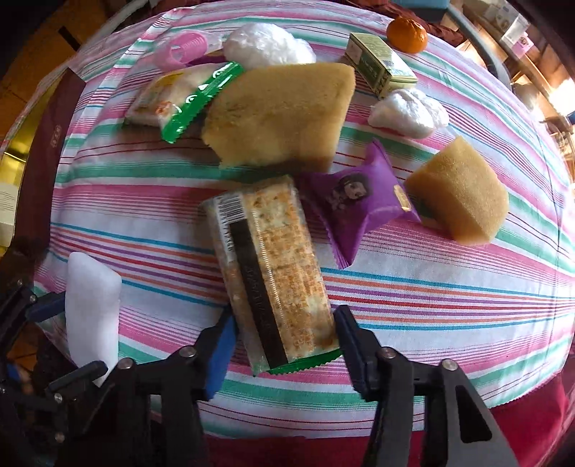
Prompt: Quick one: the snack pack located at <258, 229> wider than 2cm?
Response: Yes.

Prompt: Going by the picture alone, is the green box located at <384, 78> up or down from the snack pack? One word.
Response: up

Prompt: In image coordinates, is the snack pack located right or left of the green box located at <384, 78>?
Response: left

